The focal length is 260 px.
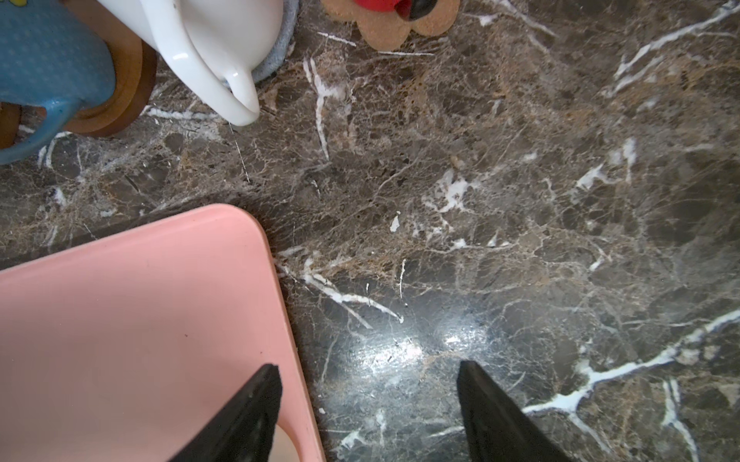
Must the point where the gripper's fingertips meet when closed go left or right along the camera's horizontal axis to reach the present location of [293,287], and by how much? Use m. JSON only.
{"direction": "left", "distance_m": 0.058}

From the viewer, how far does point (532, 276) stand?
0.603ft

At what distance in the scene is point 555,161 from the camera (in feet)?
0.586

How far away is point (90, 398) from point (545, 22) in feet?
1.467

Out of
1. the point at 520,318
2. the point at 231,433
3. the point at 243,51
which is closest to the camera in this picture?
the point at 231,433

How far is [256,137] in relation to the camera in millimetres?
199

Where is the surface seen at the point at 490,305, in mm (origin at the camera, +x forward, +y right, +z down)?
(188, 87, 52)

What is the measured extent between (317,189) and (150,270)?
0.150m

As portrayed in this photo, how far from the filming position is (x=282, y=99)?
7.70 inches

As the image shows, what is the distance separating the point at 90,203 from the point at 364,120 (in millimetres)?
236

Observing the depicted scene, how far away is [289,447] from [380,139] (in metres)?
0.225

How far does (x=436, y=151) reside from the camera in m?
0.186

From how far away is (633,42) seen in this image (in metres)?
0.170

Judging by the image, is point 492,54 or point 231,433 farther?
point 492,54

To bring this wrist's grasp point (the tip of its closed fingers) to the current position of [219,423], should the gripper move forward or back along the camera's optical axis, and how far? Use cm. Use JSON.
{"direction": "back", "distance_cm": 2.9}

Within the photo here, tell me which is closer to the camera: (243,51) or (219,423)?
(219,423)

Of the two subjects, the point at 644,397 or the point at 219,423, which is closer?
the point at 219,423

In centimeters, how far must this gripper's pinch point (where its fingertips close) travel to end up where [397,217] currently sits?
11.5

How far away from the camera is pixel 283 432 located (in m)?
0.196

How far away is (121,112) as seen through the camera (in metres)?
0.198

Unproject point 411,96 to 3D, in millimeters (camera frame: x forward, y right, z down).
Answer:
(186, 29, -89)

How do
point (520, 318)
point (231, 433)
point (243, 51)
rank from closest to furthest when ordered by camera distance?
1. point (231, 433)
2. point (243, 51)
3. point (520, 318)

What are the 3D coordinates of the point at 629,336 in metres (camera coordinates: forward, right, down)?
(0.179, 0.179, 0.069)

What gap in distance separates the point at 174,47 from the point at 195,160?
0.102 meters

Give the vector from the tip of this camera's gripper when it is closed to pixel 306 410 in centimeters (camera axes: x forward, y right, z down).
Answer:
(9.9, -4.6, 7.6)

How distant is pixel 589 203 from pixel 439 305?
0.121 metres

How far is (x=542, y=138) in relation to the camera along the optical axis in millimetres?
179
